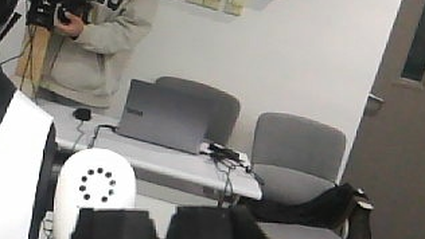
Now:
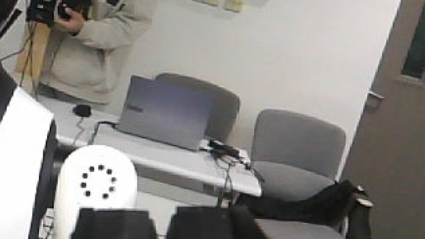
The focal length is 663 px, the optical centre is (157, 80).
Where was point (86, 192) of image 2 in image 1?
[85, 196]
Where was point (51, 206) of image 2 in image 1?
[51, 209]
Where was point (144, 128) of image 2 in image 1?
[144, 131]
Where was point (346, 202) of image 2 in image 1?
[347, 205]
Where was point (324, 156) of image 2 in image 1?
[325, 159]
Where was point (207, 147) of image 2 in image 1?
[207, 150]
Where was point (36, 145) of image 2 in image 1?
[36, 147]
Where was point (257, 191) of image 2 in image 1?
[257, 194]
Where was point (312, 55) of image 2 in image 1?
[312, 58]
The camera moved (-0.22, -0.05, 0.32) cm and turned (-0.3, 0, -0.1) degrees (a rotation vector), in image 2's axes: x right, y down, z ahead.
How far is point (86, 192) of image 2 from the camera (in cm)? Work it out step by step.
Same point in image 1: (85, 196)
Lens distortion: small
Without the rotation = (85, 196) rotated by (0.3, 0, 0.1) degrees = (85, 192)
Parallax in x = 85 - 86 = -1 px, too small to triangulate
Estimated depth: about 75.5 cm
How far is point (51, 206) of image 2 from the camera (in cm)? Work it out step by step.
Same point in image 1: (51, 209)
Lens distortion: small
Without the rotation = (51, 209) rotated by (0.3, 0, 0.1) degrees = (51, 205)
Parallax in y = 205 - 206 = -1 px, too small to triangulate
Estimated depth: about 76.8 cm
